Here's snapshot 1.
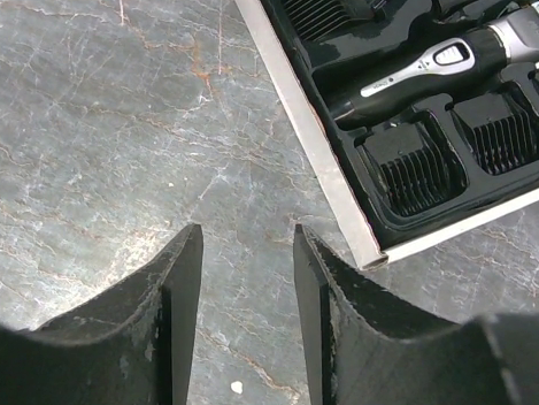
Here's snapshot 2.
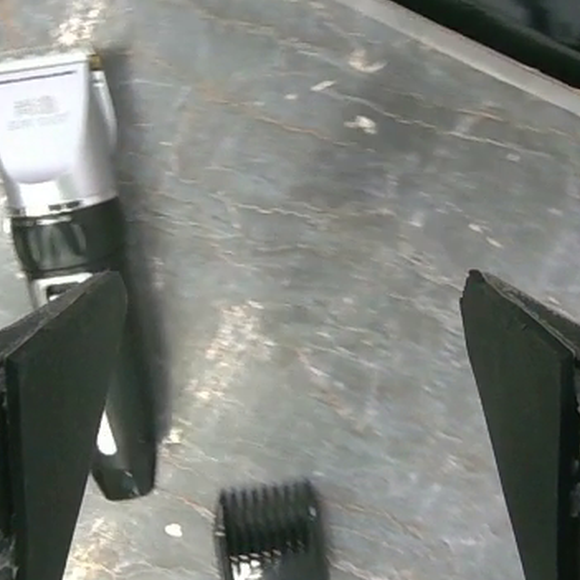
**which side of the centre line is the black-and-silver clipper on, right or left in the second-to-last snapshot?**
right

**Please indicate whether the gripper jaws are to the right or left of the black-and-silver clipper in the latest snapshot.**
right

